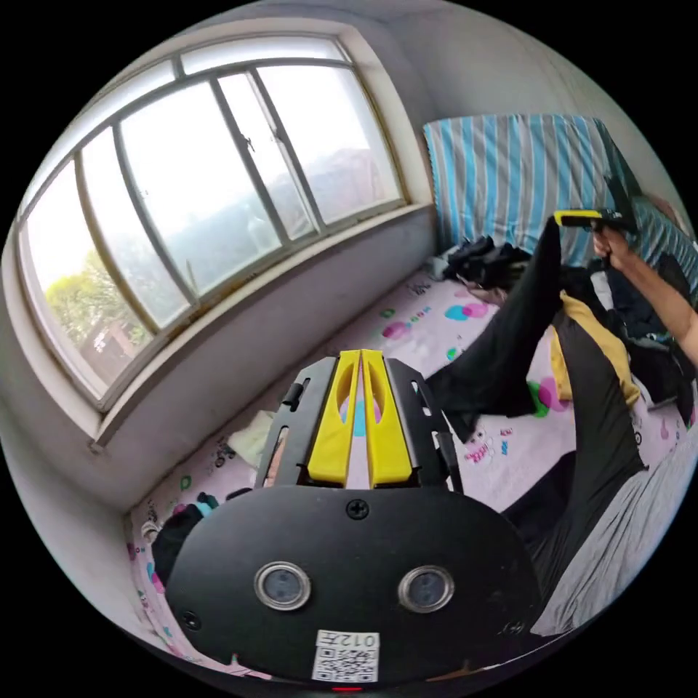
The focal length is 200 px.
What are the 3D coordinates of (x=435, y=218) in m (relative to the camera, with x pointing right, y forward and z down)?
(0.696, 1.439, -1.169)

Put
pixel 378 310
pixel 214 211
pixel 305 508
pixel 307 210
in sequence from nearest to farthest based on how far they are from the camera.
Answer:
pixel 305 508, pixel 214 211, pixel 307 210, pixel 378 310

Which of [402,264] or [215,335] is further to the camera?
[402,264]

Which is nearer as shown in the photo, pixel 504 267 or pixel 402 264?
pixel 504 267

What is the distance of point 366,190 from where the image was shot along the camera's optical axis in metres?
1.24

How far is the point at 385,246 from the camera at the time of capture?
1.25m

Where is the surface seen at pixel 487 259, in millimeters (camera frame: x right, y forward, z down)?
(742, 918, -533)

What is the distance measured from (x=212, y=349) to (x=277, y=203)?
0.85m

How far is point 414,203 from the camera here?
4.706ft

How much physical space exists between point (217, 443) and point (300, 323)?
0.83 meters

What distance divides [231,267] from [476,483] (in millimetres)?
1451

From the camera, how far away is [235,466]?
2.719 feet

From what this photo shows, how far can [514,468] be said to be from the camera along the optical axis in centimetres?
52.7

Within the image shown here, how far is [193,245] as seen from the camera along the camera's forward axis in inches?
28.72

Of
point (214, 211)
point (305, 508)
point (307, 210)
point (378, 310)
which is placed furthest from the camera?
point (378, 310)

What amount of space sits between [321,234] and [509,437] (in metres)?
1.40

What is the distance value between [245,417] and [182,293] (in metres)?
0.72

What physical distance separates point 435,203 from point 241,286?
62.41 inches

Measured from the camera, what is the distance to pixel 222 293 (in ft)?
2.93

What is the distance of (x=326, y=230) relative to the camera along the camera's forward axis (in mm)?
1122

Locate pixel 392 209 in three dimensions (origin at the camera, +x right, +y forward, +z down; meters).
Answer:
(0.304, 1.359, -1.155)

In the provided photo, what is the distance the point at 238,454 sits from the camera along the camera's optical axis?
2.840ft

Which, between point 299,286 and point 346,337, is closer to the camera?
point 299,286
